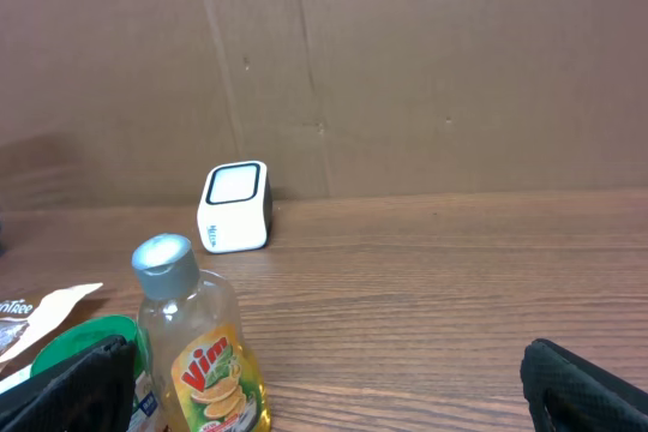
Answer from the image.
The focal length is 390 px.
What's the remaining forward stroke to the bottle?
=> ~9.8 centimeters
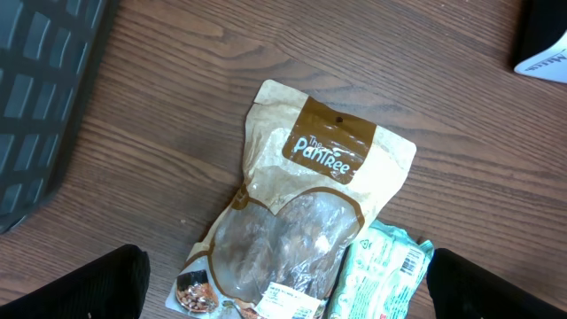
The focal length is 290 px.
What's the remaining forward stroke to the brown Pantree snack pouch?
=> ~15.4 centimeters
